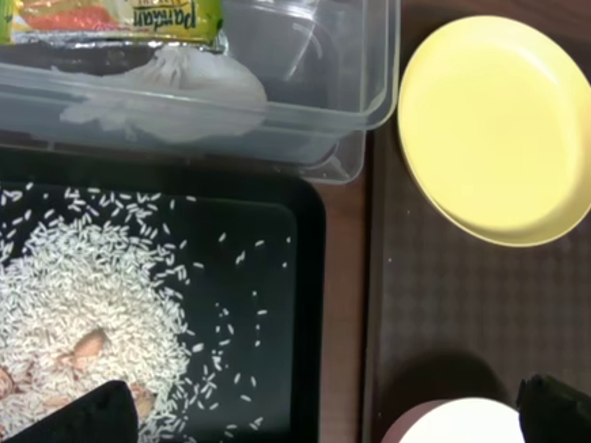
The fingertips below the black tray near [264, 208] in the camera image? yes
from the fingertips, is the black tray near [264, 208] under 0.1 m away no
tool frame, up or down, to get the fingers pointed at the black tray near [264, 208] down
